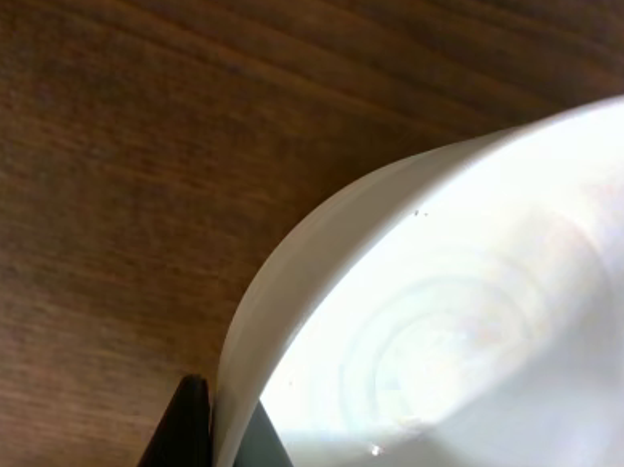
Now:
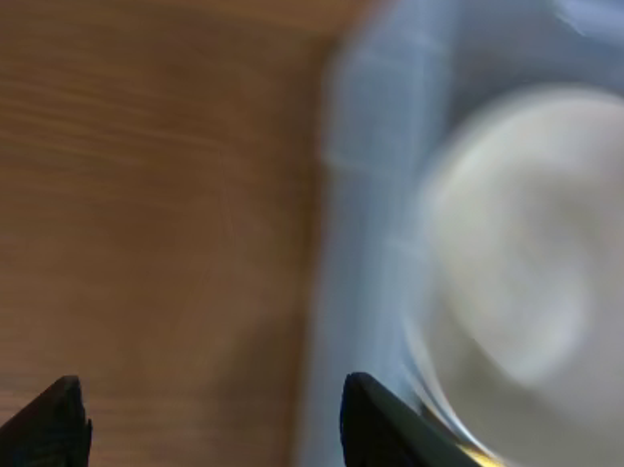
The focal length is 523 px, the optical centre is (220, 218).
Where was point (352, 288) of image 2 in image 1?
out of view
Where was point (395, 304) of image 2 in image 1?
out of view
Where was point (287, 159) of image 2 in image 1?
out of view
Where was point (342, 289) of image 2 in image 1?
out of view
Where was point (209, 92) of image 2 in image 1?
out of view
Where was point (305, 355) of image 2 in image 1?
out of view
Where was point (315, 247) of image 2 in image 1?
out of view
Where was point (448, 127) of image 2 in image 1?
out of view
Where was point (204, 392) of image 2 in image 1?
out of view
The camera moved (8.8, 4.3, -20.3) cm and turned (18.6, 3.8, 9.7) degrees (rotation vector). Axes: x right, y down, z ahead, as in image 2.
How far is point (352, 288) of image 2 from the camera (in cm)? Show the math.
Same point in image 1: out of view, so can't triangulate
Estimated depth: about 32.8 cm
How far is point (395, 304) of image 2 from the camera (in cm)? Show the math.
Same point in image 1: out of view, so can't triangulate
Estimated depth: about 33.4 cm
